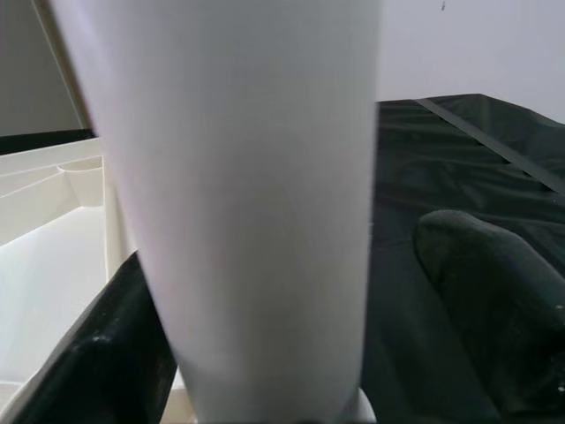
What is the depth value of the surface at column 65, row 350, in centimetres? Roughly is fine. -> 6 centimetres
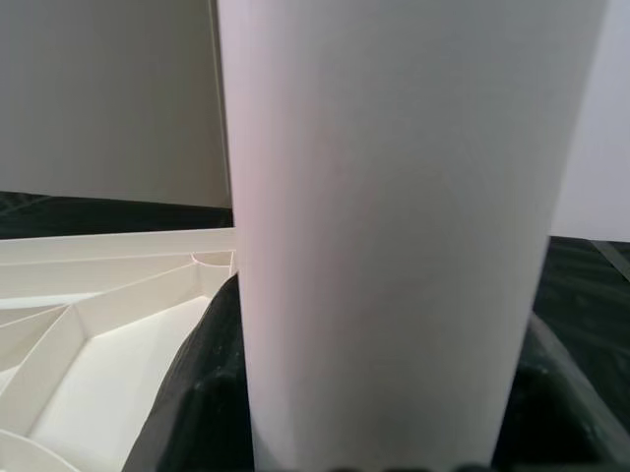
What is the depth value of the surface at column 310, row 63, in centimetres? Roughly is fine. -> 5 centimetres
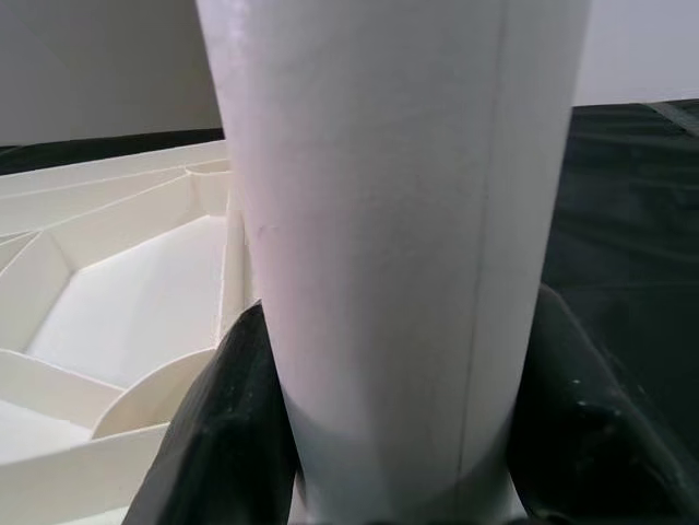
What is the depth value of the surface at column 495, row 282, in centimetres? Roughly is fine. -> 5 centimetres
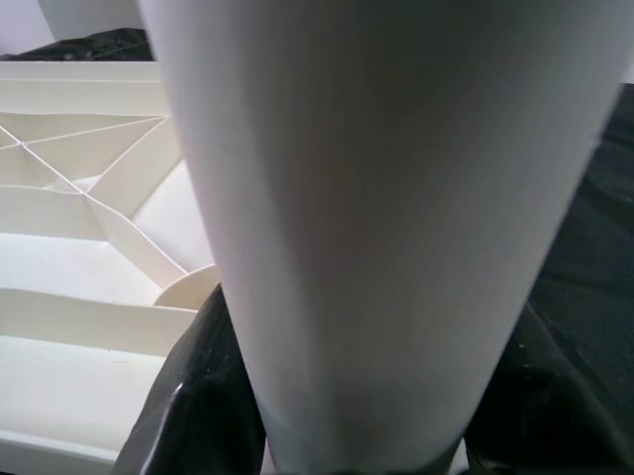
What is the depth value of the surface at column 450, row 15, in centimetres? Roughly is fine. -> 4 centimetres
